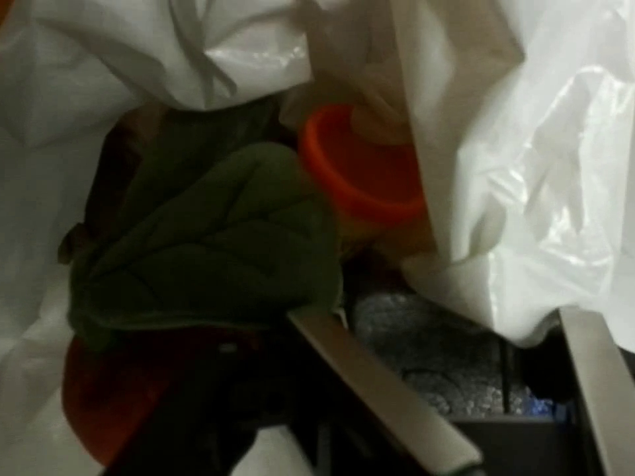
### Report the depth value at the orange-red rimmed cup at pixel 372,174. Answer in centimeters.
14.7cm or so.

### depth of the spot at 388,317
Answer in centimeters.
Approximately 13.9cm.

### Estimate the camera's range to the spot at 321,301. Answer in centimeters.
Its depth is about 13.6cm.

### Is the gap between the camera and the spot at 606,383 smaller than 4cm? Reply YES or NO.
NO

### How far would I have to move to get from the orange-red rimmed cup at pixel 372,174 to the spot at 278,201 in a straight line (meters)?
Around 0.030m.

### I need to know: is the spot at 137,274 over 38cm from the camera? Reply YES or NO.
NO

